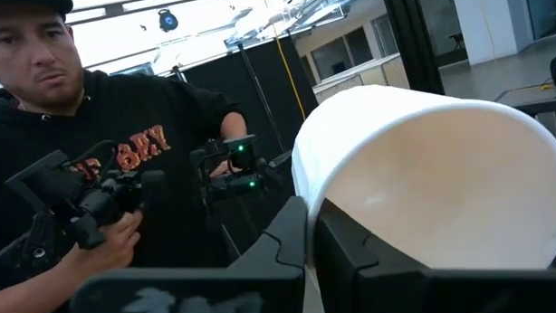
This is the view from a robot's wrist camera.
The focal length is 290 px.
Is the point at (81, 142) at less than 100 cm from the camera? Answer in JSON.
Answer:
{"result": true}
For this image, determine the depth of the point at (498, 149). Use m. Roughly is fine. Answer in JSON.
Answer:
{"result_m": 0.12}
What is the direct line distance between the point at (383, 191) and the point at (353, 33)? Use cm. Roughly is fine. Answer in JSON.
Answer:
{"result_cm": 497}
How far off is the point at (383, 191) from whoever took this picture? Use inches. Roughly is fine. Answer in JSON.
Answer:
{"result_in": 6}
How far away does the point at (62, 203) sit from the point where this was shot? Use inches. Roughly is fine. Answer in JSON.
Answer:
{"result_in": 15}
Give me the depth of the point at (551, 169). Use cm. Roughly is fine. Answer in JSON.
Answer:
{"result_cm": 11}
